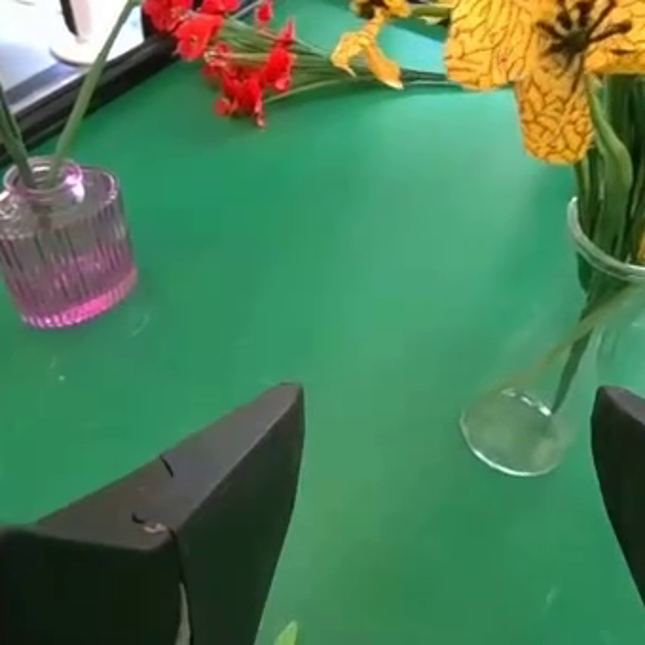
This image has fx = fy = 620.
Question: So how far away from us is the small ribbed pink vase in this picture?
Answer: 29.3 cm

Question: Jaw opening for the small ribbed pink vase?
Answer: 6.3 cm

